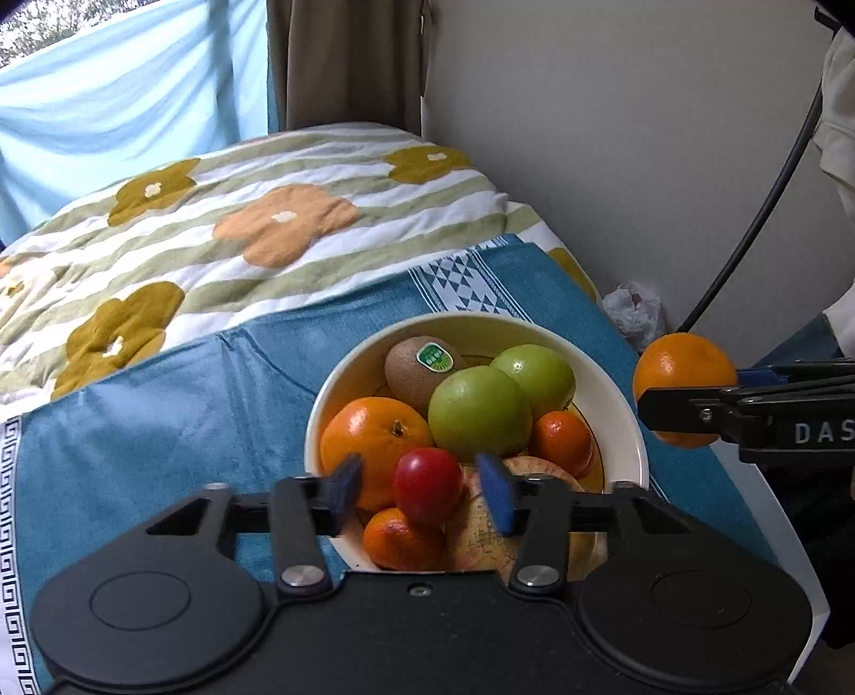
If this photo were rotated a quarter turn anticlockwise, which part would the plastic bag at x=634, y=307 end up in, bottom or top? top
In an unaltered print of this photo, which half, left or right, should you tell a friend to check for the part of the plastic bag at x=634, y=307? right
To centre the blue cloth at x=164, y=83 by trimming the frame, which side should I trim, right or left? right
